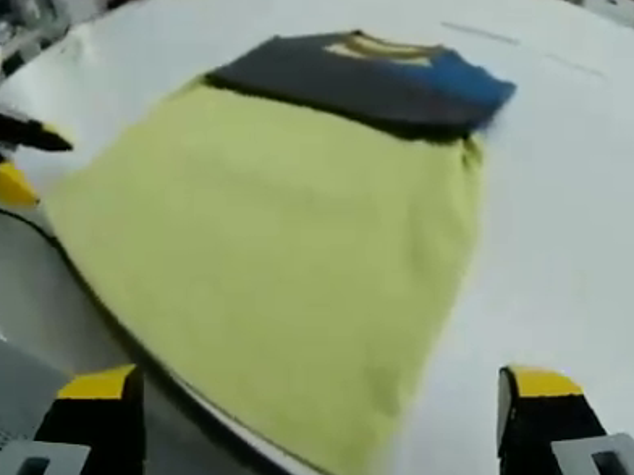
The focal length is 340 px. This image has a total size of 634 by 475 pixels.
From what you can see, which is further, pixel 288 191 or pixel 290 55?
pixel 290 55

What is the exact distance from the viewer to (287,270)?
202 millimetres

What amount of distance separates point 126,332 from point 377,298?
158mm

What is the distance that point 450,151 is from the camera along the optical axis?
0.241 m

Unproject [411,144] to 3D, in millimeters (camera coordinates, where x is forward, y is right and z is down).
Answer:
(256, 75, -73)

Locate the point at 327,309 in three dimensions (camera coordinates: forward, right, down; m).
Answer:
(0.184, 0.006, 0.039)

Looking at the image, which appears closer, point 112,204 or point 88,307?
point 88,307

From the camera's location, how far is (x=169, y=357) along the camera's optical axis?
0.174 meters

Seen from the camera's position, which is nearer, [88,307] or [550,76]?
[88,307]

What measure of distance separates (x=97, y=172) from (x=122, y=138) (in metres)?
0.057

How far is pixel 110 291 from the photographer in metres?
0.207

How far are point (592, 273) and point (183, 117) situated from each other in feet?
1.293

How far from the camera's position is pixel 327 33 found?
0.435 metres

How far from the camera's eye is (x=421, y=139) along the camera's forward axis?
0.257 metres

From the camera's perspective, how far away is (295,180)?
24.9 cm

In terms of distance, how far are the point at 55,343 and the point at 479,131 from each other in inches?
15.39

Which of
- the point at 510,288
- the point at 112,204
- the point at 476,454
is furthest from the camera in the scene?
the point at 112,204

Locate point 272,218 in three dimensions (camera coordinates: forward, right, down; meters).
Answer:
(0.228, -0.030, -0.012)

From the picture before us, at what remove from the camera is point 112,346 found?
19.7cm

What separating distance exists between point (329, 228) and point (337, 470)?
142 millimetres

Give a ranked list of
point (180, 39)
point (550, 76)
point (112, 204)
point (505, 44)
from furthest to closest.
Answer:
1. point (180, 39)
2. point (505, 44)
3. point (550, 76)
4. point (112, 204)

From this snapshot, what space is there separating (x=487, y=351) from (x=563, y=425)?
9.7cm

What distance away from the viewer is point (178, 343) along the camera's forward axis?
179 millimetres
